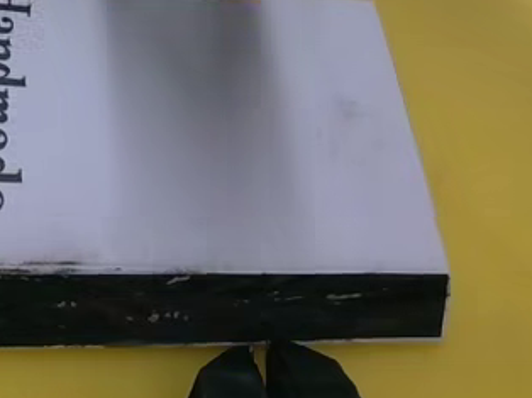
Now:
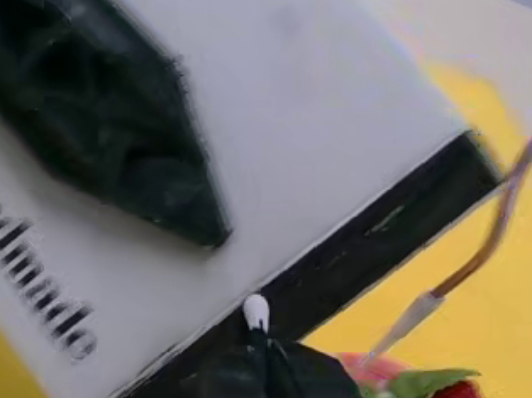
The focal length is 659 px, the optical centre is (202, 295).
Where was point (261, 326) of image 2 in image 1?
moved
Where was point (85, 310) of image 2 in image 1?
moved
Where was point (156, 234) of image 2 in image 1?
moved
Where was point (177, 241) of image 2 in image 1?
moved
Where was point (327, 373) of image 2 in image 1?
on the gripper
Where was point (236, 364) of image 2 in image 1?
on the gripper
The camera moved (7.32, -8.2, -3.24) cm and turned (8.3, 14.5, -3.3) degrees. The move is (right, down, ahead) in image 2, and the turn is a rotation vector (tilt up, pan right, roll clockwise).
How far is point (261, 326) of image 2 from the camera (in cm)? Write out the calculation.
Same point in image 1: it moved, so can't triangulate
Depth by eye ≈ 10.7 cm
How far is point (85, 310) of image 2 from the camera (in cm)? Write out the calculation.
Same point in image 1: it moved, so can't triangulate
Depth by eye ≈ 11.5 cm
